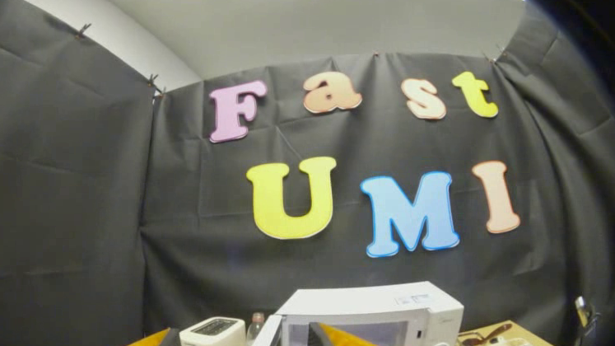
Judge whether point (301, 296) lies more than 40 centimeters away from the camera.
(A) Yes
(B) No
(A)
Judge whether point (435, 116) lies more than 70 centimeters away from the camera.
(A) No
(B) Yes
(B)
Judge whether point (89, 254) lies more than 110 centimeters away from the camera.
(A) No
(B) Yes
(A)
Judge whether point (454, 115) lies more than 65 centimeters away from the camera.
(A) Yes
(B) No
(A)
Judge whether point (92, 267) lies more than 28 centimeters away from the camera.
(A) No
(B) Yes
(B)
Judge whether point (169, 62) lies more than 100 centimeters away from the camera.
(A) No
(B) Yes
(B)
